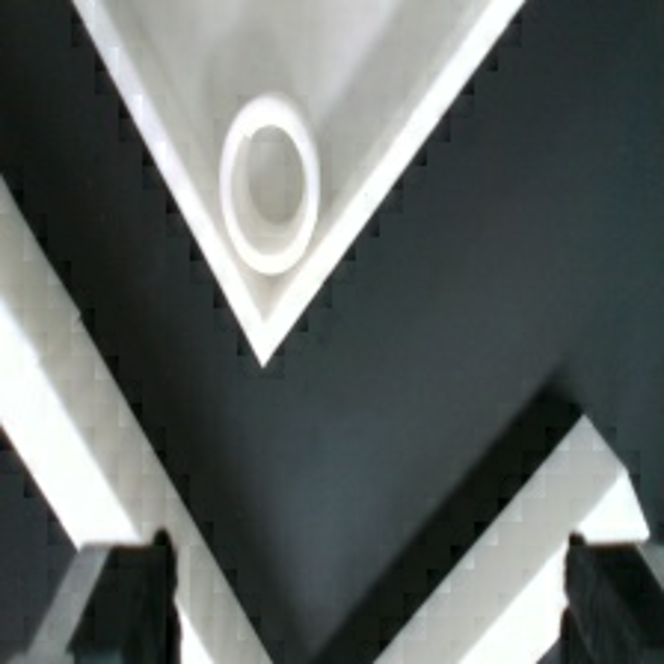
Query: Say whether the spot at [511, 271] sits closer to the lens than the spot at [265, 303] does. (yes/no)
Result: No.
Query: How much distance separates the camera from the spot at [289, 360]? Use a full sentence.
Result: The distance from the camera to the spot at [289, 360] comes out to 0.194 metres.
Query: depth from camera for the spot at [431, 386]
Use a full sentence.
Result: In camera coordinates, the spot at [431, 386] has a depth of 0.199 metres.
